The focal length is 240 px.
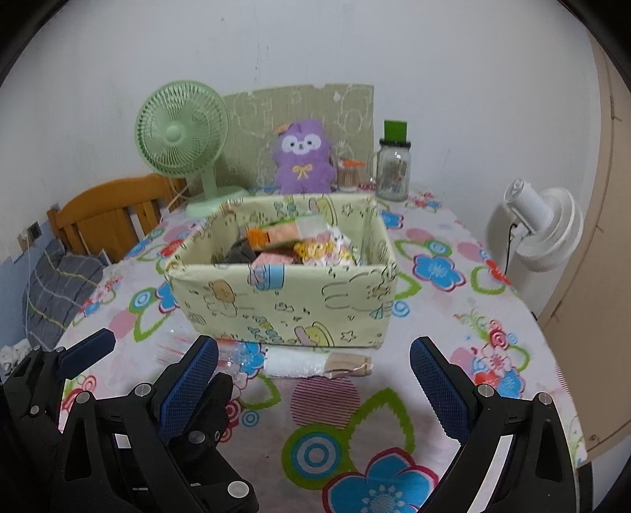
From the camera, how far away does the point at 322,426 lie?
164 millimetres

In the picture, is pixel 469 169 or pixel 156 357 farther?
pixel 469 169

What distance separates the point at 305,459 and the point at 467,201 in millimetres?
780

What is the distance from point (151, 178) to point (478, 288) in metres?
0.845

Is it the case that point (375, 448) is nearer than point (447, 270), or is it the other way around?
point (375, 448)

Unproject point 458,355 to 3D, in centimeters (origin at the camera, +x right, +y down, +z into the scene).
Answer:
(14.4, 8.5, 20.0)

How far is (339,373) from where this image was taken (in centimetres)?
18.7

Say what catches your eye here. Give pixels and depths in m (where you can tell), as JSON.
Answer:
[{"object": "small orange-lidded holder", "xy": [349, 174], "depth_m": 0.543}, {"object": "cardboard sheet", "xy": [300, 103], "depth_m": 0.512}, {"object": "white fan", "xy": [548, 229]}, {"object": "pale yellow fabric box", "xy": [284, 308], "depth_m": 0.190}, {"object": "glass jar", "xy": [392, 174]}, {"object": "green desk fan", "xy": [182, 134], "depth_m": 0.361}]

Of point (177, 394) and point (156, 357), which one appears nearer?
point (177, 394)

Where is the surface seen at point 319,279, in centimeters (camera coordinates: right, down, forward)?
(0.4, 0.6, 16.8)

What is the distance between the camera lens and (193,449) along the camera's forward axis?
61 millimetres

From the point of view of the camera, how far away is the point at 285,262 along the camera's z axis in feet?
0.819

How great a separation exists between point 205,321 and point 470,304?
299 mm

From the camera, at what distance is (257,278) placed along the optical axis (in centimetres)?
17.2

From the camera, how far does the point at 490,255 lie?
0.739 metres

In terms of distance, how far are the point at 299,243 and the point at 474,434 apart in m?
0.204

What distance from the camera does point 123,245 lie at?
0.749 metres

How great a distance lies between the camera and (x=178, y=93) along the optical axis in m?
0.315
